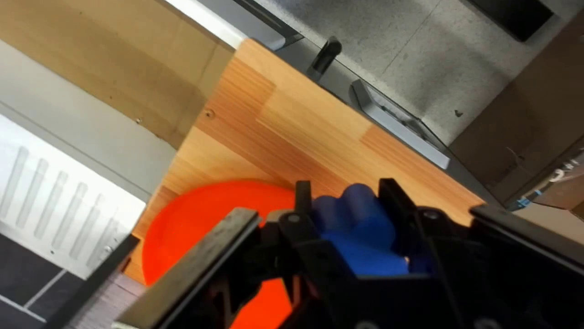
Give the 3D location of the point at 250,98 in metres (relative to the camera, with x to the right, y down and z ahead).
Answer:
(-0.030, -0.048, 0.240)

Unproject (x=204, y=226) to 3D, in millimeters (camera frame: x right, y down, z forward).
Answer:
(-75, 52, 284)

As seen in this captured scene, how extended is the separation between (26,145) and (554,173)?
588 mm

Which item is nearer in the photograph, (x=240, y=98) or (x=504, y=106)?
(x=240, y=98)

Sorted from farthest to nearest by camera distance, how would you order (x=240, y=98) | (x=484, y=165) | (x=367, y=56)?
1. (x=367, y=56)
2. (x=484, y=165)
3. (x=240, y=98)

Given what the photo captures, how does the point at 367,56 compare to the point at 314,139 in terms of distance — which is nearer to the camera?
the point at 314,139

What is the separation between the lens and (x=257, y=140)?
25.2cm

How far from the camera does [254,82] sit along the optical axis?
0.771 ft

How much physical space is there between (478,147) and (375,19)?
0.361 metres

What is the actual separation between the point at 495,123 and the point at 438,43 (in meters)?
0.223

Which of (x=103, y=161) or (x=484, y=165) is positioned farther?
(x=484, y=165)

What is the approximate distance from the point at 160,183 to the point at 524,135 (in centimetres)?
57.4

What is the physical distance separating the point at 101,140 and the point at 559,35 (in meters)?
0.860

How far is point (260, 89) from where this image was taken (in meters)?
0.237

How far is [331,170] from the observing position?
9.93 inches

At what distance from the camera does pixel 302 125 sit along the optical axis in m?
0.243

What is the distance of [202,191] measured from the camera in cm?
27.1

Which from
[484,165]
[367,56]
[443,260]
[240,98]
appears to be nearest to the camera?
[443,260]

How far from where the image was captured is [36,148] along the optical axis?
27.8 centimetres

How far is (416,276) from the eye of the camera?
9.2 centimetres

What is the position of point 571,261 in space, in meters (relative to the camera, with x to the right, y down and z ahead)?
(0.078, 0.027, 0.093)

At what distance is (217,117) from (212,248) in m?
0.161

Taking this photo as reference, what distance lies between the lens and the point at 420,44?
0.768 m
